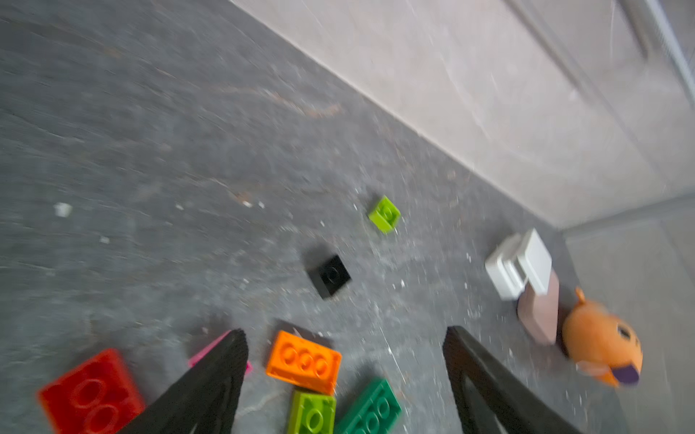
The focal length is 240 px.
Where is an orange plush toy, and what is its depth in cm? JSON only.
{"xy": [602, 342], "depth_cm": 41.2}
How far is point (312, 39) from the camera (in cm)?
39.9
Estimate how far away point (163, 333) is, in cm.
18.3
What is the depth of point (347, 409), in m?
0.230
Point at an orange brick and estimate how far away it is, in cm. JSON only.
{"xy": [302, 364], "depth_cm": 21.5}
